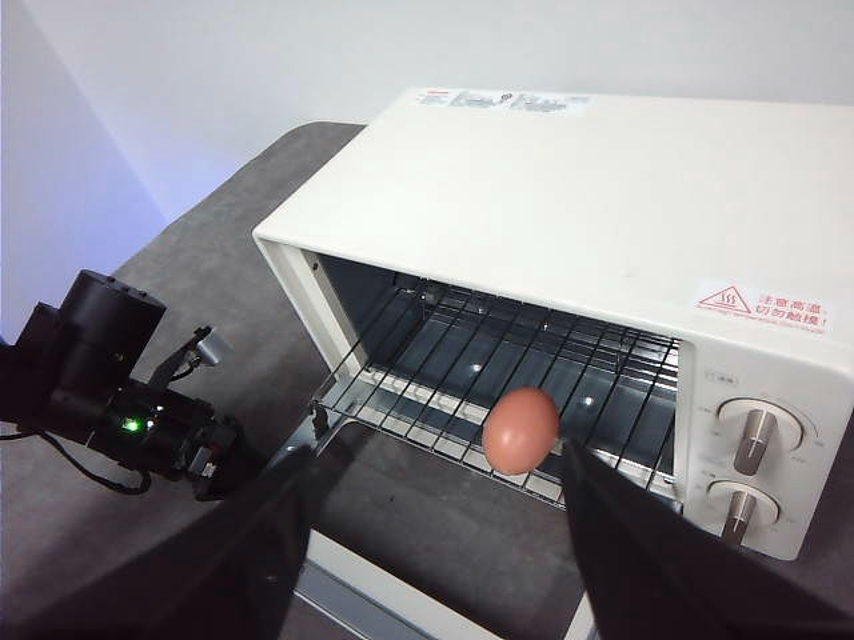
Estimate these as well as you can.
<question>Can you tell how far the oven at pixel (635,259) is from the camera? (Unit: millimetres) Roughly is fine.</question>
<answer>Roughly 307 mm from the viewpoint.</answer>
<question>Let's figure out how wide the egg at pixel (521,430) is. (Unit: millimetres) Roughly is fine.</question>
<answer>It's about 44 mm across.</answer>
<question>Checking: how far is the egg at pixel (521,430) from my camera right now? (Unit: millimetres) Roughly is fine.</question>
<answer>369 mm, roughly.</answer>
